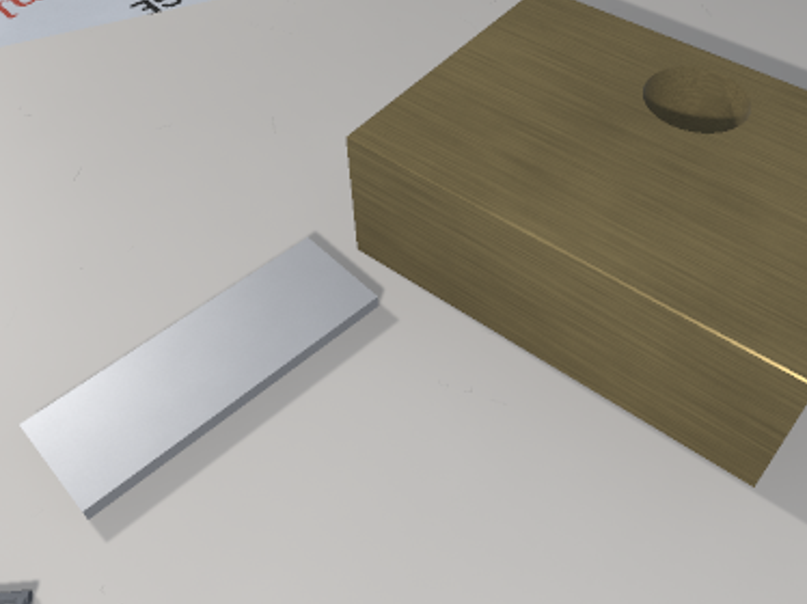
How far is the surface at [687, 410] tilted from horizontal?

90 deg.

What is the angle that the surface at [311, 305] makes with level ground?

0 deg.

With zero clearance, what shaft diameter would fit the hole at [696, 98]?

3.2 cm.

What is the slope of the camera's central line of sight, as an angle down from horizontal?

52 deg.

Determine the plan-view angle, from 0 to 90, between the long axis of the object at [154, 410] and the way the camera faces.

49 deg.

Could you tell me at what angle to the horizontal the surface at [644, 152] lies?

0 deg.

